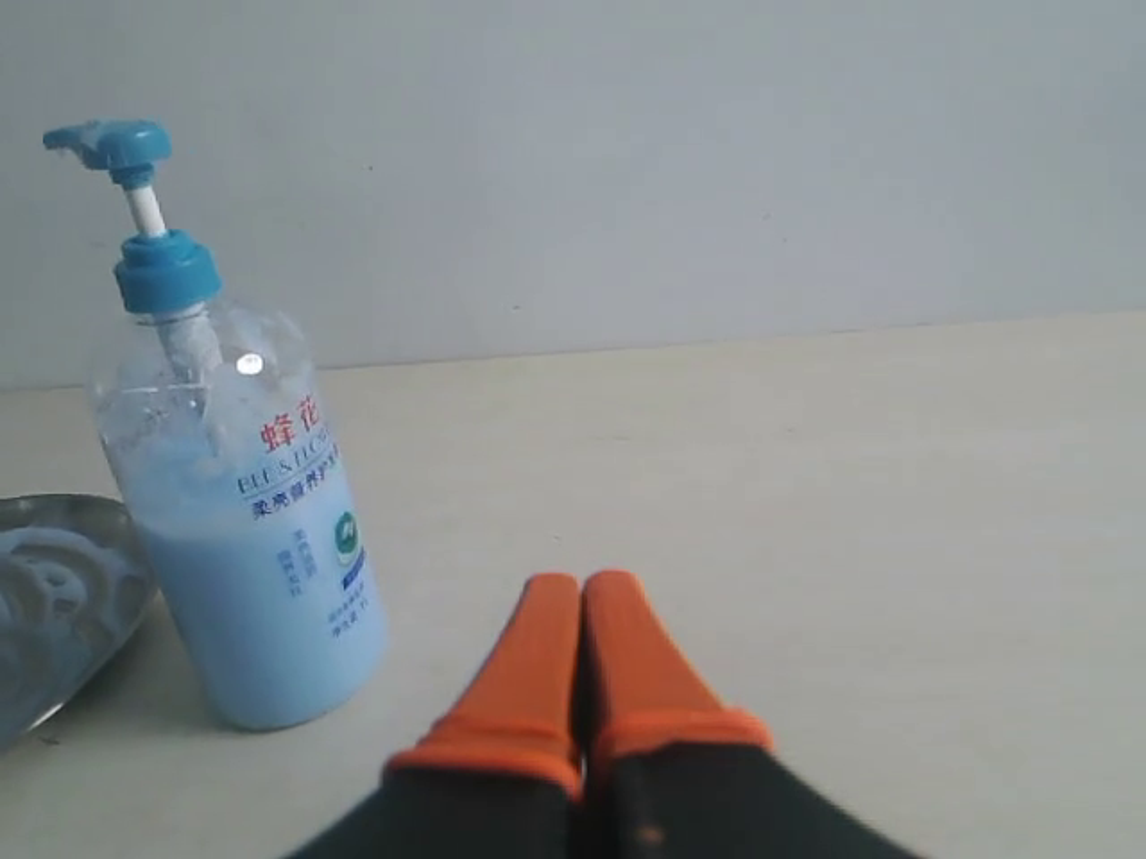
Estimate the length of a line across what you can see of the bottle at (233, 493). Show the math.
True size ≈ 26.4 cm
Opposite edges: (122, 120), (302, 721)
Size in pixels = √((302 − 122)² + (721 − 120)²) = 627 px
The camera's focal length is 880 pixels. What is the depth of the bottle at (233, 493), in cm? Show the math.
Depth = focal length × true size ÷ size in pixels = 880 × 26.4 ÷ 627 = 37.1 cm
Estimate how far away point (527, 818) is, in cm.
6.5
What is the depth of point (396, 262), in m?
0.70
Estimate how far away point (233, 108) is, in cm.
65.2
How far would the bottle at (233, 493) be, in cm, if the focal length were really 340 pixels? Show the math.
Depth = focal length × true size ÷ size in pixels = 340 × 26.4 ÷ 627 = 14.3 cm
